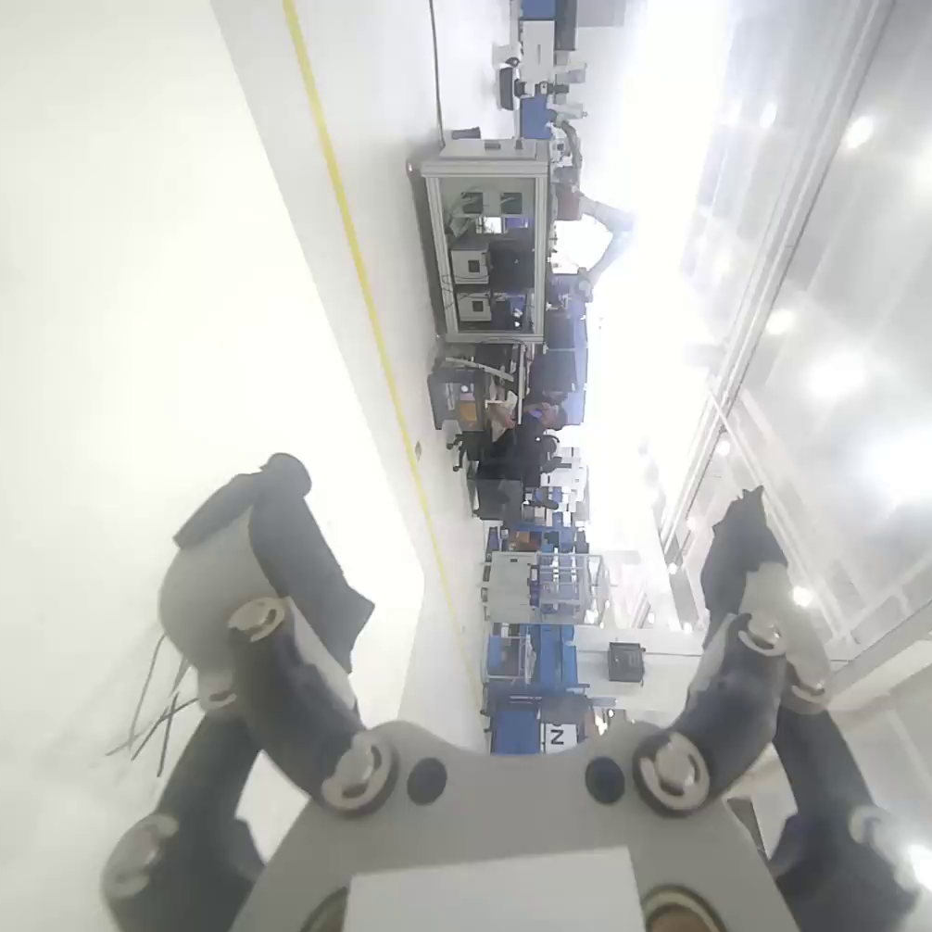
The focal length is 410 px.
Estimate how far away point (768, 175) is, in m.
4.82
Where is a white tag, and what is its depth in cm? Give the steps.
Pixel: (563, 915)
Edge pixels: (346, 913), (641, 913)
Size in pixels = 641 - 346 = 295 px
Real size: about 3.8 cm
Distance from the camera = focal length * real size / size in pixels = 410 * 3.8 / 295 = 5.3 cm
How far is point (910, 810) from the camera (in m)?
3.67
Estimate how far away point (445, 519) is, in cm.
386.4
